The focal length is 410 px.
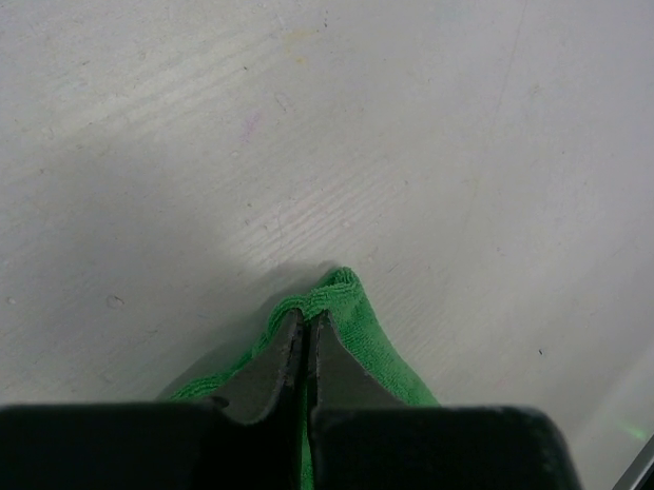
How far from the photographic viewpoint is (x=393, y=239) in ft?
0.58

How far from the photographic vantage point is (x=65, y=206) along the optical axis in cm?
12.5

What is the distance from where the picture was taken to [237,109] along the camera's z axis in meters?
0.14

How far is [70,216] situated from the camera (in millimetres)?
126

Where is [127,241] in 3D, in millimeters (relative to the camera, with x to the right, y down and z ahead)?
(-65, -1, 134)

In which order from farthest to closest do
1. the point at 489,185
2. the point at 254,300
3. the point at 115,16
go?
1. the point at 489,185
2. the point at 254,300
3. the point at 115,16

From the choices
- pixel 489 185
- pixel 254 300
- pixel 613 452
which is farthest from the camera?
pixel 613 452

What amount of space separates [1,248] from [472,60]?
0.19m

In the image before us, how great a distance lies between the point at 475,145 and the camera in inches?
7.46

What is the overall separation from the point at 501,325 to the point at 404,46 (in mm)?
147

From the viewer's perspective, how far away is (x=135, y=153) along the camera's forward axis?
13.1 cm

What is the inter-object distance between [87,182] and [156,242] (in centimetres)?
2.7

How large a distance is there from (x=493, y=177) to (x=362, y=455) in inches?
7.49

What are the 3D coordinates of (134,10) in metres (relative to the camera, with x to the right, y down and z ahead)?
(-0.058, -0.071, 0.124)

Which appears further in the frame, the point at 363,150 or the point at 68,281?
the point at 363,150

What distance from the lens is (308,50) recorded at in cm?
14.9

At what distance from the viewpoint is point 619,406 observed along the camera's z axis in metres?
0.28

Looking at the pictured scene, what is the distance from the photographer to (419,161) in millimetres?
177

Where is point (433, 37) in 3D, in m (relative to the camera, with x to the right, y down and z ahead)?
(0.044, -0.087, 0.170)

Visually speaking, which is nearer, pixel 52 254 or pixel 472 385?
pixel 52 254

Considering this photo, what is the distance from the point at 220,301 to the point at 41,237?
59 millimetres

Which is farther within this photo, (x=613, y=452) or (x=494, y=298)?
(x=613, y=452)

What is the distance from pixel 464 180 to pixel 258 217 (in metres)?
0.10
